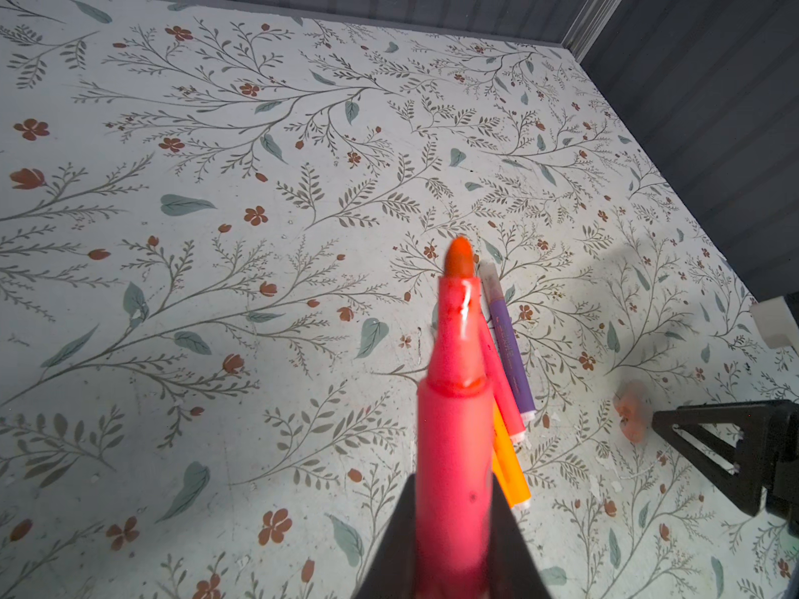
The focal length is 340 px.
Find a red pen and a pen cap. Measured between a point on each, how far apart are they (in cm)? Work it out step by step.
Red pen: pixel (454, 446), depth ≈ 6.0 cm
Pen cap: pixel (487, 267), depth ≈ 31.6 cm
Difference in the image plane ≈ 6.3 cm
Depth difference = 31.6 - 6.0 = 25.6 cm
Distance = sqrt(difference in the image plane^2 + depth difference^2) = sqrt(6.3^2 + 25.6^2) = 26.4 cm
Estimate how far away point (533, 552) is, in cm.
23.6
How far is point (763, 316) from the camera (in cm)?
24.0
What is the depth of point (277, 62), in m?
0.334
